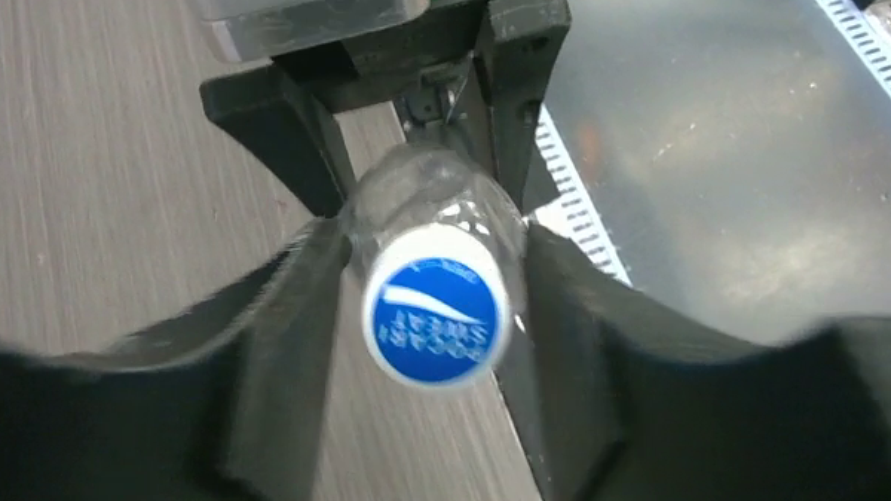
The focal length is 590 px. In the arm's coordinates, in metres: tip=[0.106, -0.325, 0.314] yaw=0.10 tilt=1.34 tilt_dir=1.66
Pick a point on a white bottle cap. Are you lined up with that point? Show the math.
White bottle cap: pixel (435, 306)
Going straight down, the gripper lands at: (411, 379)
Error right in the picture: about -0.001 m
Error up in the picture: about -0.025 m, after correcting for the viewing angle (in raw pixels, the point is above the landing spot)
Picture right, in the arm's axes = (cos(yaw), sin(yaw)) = (cos(0.10), sin(0.10)) = (0.995, 0.100)
Picture up, in the arm's axes = (-sin(yaw), cos(yaw)) = (-0.100, 0.995)
Move = error right * picture right + error up * picture up = -0.001 * (0.995, 0.100) + (-0.025) * (-0.100, 0.995) = (0.002, -0.025) m
Goal = tip + move = (0.106, -0.325) + (0.002, -0.025) = (0.108, -0.350) m
Distance to move = sqrt(0.002^2 + (-0.025)^2) = 0.025 m
Lined up (within 0.02 m)? 0.025 >= 0.02, so no
